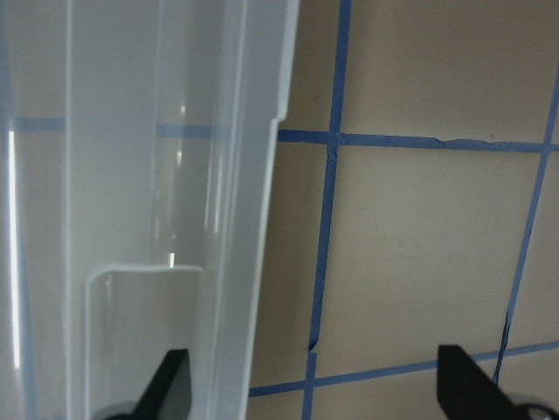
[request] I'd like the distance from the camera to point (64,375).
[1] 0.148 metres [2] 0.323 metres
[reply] [2] 0.323 metres
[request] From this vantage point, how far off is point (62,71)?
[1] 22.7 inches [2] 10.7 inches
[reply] [2] 10.7 inches
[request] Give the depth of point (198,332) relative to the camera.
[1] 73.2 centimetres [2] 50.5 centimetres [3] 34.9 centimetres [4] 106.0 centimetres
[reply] [3] 34.9 centimetres
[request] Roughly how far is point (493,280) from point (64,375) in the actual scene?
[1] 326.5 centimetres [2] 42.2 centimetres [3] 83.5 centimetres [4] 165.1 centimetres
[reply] [2] 42.2 centimetres
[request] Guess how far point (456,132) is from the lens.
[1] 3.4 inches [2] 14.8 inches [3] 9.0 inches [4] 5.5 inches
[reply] [2] 14.8 inches
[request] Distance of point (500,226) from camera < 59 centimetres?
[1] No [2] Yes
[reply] [2] Yes
